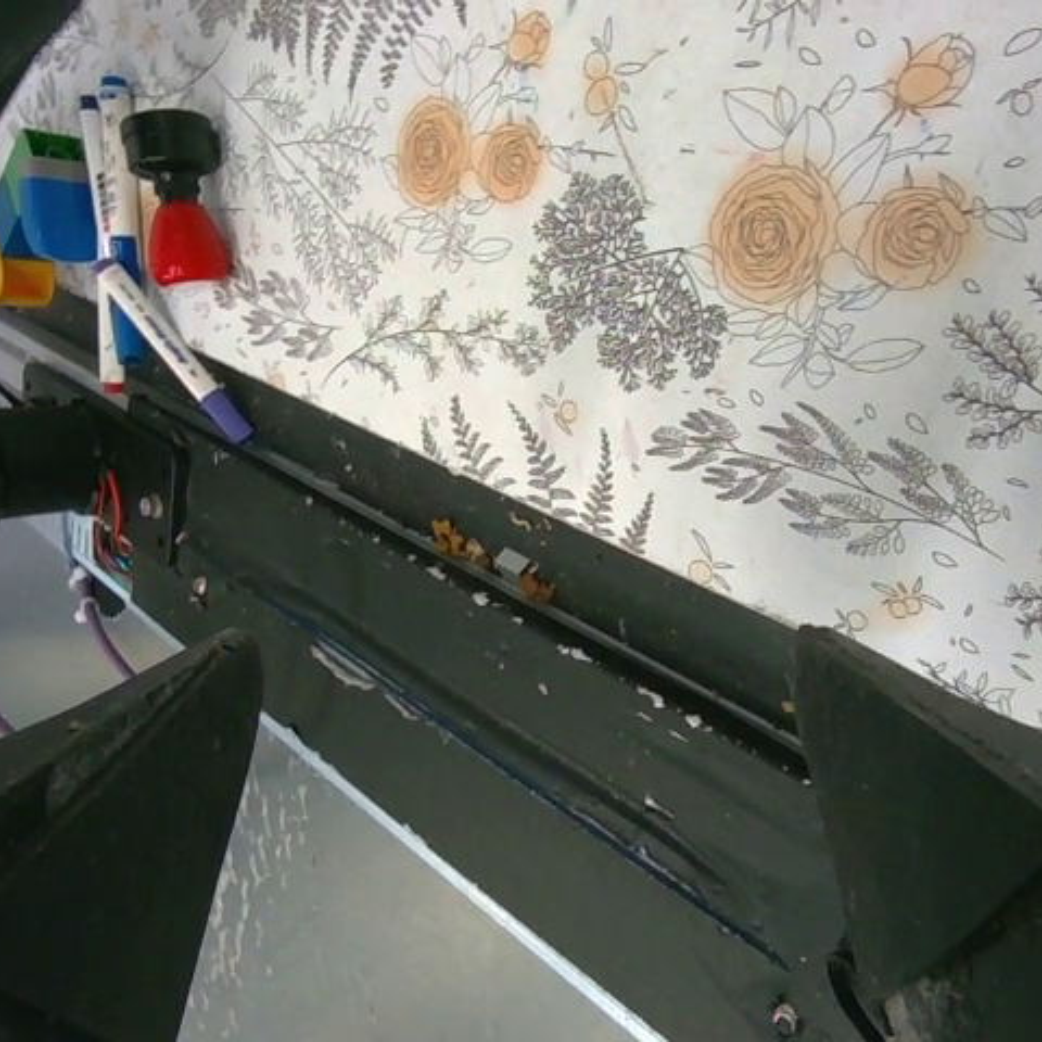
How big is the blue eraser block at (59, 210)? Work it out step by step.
True span ≈ 4.2 cm
Opposite edges: (59, 181), (59, 261)
Span in the image = 261 - 181 = 80 px
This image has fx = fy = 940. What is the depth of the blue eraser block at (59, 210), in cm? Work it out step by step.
Depth = focal length × true span / span in the image = 940 × 4.2 / 80 = 49.4 cm
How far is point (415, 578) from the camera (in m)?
0.39
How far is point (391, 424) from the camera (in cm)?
38.8
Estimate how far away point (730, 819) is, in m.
0.30
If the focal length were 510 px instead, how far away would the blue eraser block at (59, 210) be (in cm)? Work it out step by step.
Depth = focal length × true span / span in the image = 510 × 4.2 / 80 = 26.8 cm
